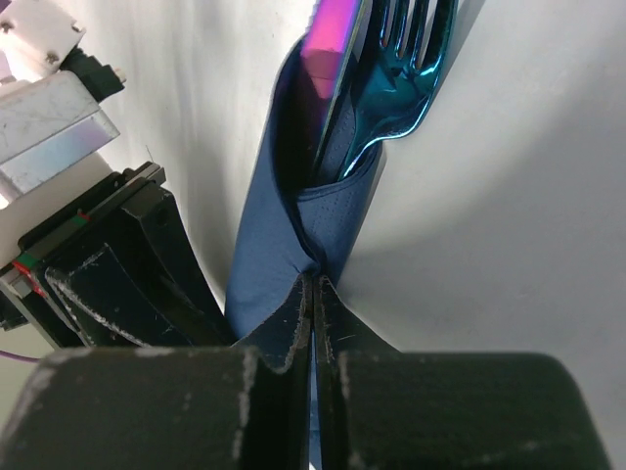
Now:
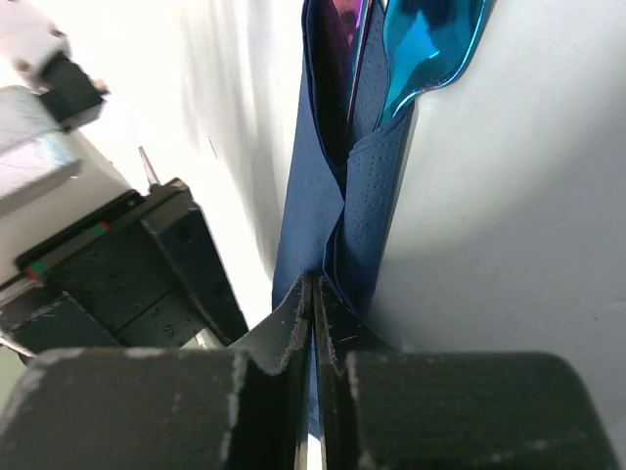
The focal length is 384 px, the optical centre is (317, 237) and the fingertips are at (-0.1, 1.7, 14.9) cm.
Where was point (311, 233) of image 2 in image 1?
[276, 245]
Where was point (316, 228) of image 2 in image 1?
[281, 242]
